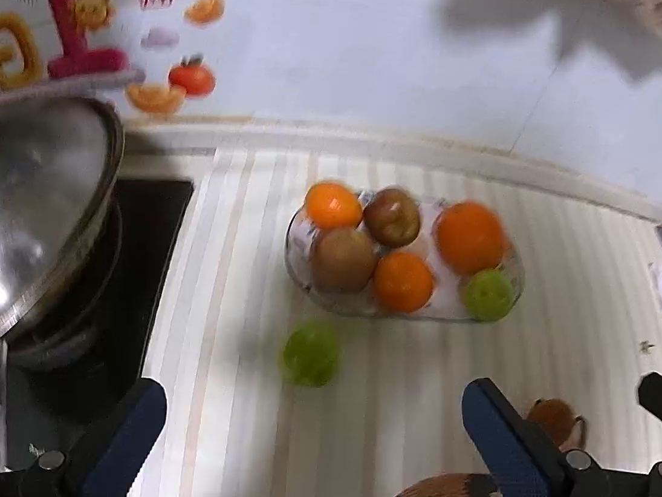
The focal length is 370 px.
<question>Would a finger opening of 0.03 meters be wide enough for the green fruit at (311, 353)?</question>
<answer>No.</answer>
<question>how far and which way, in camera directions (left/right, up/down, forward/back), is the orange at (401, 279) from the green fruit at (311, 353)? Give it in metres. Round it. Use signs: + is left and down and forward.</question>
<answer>(-0.09, -0.06, 0.03)</answer>
